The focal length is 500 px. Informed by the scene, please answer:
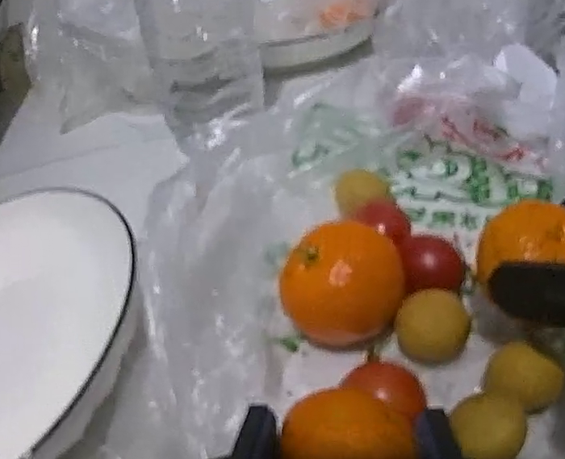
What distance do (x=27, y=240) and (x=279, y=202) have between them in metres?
0.136

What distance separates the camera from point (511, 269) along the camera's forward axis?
0.439 feet

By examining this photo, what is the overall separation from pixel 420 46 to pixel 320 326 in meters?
0.181

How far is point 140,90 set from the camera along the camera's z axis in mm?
389

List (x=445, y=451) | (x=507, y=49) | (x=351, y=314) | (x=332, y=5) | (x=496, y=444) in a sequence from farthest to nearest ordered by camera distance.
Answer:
(x=332, y=5), (x=507, y=49), (x=351, y=314), (x=496, y=444), (x=445, y=451)

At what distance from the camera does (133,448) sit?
0.154 meters

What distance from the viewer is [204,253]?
183 mm

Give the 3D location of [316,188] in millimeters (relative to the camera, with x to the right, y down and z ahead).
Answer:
(17, -20, 243)

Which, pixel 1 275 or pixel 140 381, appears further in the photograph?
pixel 1 275

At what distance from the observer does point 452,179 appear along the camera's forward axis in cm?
25.0

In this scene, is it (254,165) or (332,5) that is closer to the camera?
(254,165)

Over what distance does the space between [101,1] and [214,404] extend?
0.285m

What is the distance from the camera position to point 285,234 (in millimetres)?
227

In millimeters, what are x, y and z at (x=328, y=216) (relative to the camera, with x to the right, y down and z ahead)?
(22, -6, 235)

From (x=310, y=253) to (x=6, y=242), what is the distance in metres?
0.177

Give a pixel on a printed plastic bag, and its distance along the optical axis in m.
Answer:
(444, 174), 0.253 m

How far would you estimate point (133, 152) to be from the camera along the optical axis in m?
0.331

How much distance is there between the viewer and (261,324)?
0.605 ft
